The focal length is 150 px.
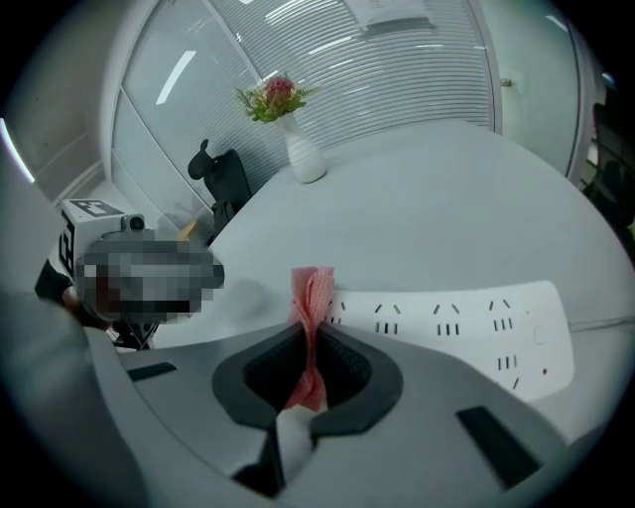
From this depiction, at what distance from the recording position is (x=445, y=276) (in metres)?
0.12

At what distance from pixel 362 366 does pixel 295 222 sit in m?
0.29

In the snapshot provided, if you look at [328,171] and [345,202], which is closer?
[345,202]

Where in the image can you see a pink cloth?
(313,309)

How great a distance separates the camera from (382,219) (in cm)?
21.3

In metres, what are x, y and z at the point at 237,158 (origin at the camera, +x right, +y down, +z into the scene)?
(-0.447, -0.526, 0.720)

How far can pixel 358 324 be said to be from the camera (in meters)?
0.11

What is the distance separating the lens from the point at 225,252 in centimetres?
38.5

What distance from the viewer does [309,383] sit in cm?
9.4

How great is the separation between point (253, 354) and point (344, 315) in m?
0.08

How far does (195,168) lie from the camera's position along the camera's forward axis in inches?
30.72

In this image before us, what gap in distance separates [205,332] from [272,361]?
246 millimetres

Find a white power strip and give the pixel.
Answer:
[451,328]

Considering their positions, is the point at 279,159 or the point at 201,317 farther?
the point at 279,159

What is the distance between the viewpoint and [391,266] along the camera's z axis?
160 mm

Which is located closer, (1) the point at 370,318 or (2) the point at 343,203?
(1) the point at 370,318

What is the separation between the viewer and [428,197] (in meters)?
0.20

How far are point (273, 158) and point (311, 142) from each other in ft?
1.95

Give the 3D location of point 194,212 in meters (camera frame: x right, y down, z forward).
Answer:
(-1.409, -0.436, 1.441)
